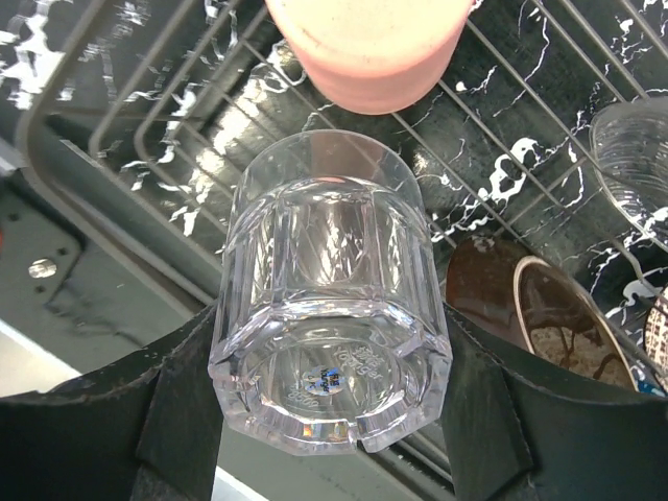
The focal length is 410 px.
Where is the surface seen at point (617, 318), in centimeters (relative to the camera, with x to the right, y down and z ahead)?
(20.1, 4.6, 29.1)

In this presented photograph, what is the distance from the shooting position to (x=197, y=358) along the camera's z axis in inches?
3.78

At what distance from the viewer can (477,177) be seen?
268 mm

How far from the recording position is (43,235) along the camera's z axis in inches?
11.81

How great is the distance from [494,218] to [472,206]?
0.058 ft

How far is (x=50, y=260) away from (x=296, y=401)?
11.36 inches

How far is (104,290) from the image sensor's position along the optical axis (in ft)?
1.035

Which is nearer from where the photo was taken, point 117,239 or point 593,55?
point 593,55

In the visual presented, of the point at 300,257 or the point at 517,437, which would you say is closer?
the point at 517,437

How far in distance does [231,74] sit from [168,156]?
7.1 centimetres

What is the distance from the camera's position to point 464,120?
25.8 cm

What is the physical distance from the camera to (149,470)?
0.071 m

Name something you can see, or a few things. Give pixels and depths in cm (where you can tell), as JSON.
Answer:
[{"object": "dark brown bowl", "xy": [553, 313]}, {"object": "salmon-pink cup", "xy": [365, 43], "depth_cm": 11.1}, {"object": "dish rack", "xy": [63, 136], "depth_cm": 28.2}, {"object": "clear glass dish", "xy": [637, 157]}, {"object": "small clear glass tumbler", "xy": [329, 313]}]

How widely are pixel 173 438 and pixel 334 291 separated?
45 millimetres

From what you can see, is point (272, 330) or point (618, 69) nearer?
point (272, 330)

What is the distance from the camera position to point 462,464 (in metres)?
0.100

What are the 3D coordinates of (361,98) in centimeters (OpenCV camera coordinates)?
(1.0, -6.4, 16.7)

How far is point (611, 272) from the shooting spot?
11.06 inches
